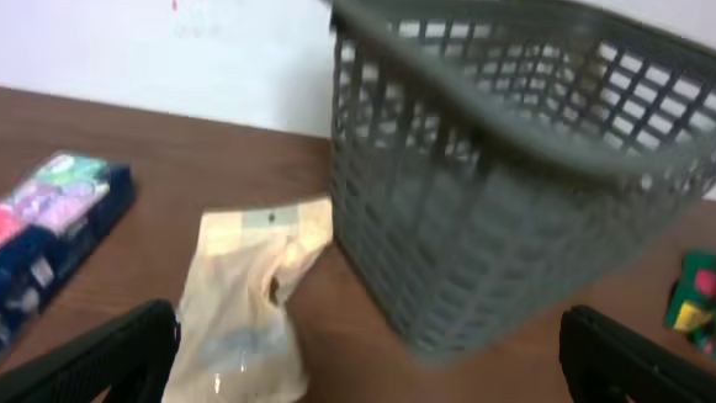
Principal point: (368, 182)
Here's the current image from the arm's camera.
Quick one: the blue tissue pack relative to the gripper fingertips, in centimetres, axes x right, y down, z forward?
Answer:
[-27.9, 0.4, 24.6]
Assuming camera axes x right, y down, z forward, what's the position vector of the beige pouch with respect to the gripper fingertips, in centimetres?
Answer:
[-9.6, 10.3, 20.1]
